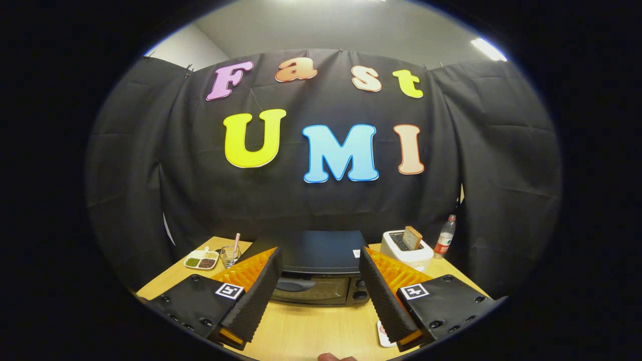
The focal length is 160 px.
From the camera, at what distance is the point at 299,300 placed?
0.286m

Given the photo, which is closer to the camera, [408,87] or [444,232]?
[444,232]

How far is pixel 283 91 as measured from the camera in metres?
0.673

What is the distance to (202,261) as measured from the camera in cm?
43.6

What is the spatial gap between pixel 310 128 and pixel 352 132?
19.8 cm

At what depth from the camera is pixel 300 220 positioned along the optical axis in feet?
2.408

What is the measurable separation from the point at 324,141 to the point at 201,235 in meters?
0.872

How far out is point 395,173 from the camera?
30.15 inches

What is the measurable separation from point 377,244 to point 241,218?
71.2cm

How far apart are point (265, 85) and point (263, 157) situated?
46.3 centimetres

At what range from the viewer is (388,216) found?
2.565 feet

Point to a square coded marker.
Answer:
(228, 291)

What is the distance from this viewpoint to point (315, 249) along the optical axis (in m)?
0.400

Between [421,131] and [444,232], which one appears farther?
[421,131]

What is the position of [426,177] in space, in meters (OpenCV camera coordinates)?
(0.559, -0.037, 0.775)

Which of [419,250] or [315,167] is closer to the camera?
[419,250]

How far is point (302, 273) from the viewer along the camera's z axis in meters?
0.284

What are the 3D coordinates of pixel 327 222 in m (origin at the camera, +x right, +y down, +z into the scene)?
(0.008, 0.218, 0.749)
